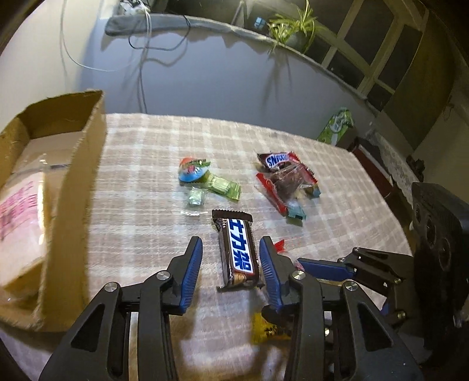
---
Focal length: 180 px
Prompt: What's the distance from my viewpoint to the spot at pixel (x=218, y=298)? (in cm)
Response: 12.9

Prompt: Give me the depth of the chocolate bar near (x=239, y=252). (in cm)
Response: 14.2

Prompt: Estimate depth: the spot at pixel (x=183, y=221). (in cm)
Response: 16.6

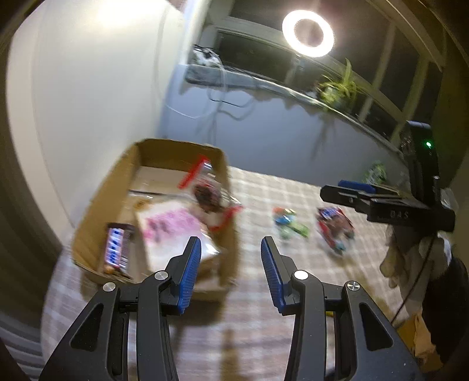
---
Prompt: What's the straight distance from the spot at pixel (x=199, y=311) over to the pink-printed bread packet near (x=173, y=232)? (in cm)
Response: 9.8

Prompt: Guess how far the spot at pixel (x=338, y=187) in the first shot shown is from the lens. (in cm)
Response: 30.1

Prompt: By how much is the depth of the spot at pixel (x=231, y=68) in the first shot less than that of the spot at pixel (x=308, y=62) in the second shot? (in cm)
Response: 53.7

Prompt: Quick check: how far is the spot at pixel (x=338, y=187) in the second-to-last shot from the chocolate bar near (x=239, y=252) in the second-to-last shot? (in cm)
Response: 26.2

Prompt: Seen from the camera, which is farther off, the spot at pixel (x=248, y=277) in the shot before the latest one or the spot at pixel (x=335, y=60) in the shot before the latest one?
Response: spot at pixel (x=335, y=60) in the shot before the latest one

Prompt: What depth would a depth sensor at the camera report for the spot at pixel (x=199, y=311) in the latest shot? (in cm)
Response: 16.9

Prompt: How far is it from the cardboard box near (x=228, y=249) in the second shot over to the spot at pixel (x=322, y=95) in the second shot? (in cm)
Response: 77.5

